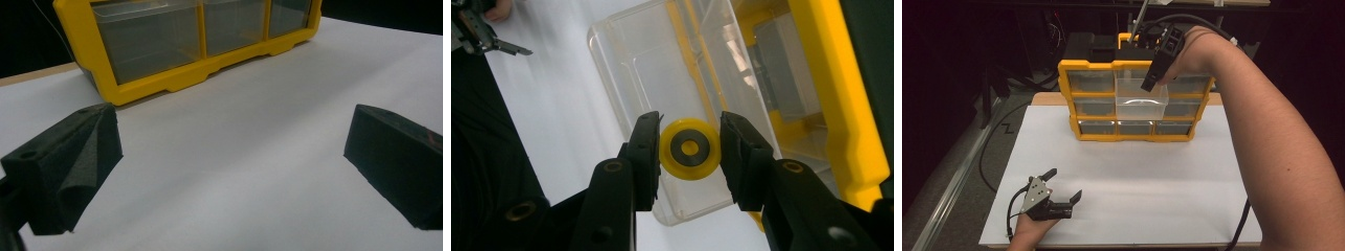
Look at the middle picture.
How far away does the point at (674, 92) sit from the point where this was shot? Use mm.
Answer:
I'd estimate 371 mm.
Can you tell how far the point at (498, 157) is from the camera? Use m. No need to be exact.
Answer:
It's about 0.45 m away.
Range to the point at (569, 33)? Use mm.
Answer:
It's 394 mm away.
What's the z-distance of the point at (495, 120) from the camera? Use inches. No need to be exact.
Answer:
The point at (495, 120) sits about 18 in away.
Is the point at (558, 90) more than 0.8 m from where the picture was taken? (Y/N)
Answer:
N
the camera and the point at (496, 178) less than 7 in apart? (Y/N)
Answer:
N
